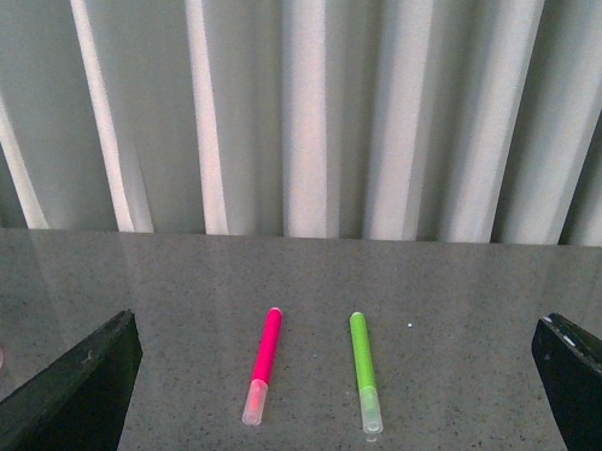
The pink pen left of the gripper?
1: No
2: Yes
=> 2
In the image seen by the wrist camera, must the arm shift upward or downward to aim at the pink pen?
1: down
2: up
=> 1
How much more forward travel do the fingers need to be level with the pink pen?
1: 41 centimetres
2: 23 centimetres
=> 2
